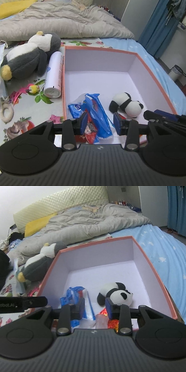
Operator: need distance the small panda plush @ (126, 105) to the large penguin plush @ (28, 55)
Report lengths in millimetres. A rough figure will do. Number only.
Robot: 365
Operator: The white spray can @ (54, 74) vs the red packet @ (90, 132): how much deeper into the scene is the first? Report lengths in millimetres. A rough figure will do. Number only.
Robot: 58
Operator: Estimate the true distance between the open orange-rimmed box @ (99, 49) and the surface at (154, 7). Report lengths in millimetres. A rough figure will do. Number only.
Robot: 2217
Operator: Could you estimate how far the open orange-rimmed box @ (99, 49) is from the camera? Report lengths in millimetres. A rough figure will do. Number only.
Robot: 381
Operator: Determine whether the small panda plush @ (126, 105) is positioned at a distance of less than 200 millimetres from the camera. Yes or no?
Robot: No.
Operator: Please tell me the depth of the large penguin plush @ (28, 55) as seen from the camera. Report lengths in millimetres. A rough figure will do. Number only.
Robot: 298
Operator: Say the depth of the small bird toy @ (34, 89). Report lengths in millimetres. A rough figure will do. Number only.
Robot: 325
